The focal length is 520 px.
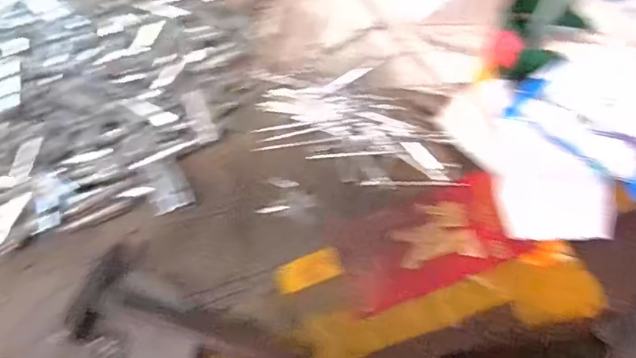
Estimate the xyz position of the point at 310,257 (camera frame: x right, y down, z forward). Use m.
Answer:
(-0.005, 0.065, 0.434)

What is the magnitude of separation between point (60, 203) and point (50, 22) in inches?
6.60

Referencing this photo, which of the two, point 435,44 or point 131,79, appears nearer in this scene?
point 131,79

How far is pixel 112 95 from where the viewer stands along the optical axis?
48.0 cm

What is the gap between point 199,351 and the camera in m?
0.395

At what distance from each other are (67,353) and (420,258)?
27.3 centimetres

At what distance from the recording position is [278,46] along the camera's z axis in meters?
0.540

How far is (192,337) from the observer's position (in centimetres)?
39.9

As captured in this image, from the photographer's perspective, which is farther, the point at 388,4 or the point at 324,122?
the point at 388,4

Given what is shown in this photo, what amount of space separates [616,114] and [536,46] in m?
0.076

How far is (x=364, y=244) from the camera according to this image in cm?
43.7

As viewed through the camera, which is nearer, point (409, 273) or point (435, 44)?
point (409, 273)

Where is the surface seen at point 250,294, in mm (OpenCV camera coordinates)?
(-53, 91, 419)

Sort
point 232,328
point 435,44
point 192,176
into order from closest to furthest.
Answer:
1. point 232,328
2. point 192,176
3. point 435,44

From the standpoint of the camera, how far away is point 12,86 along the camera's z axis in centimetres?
45.0

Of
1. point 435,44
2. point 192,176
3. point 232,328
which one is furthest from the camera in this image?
point 435,44

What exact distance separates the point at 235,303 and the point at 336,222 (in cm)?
10.6

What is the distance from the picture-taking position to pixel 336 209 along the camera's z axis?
17.91 inches

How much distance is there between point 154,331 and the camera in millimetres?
401

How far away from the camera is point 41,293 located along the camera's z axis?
423 millimetres

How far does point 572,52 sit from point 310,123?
231mm

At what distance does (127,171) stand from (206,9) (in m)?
0.204

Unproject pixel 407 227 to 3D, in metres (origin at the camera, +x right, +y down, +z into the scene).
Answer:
(0.077, 0.042, 0.444)
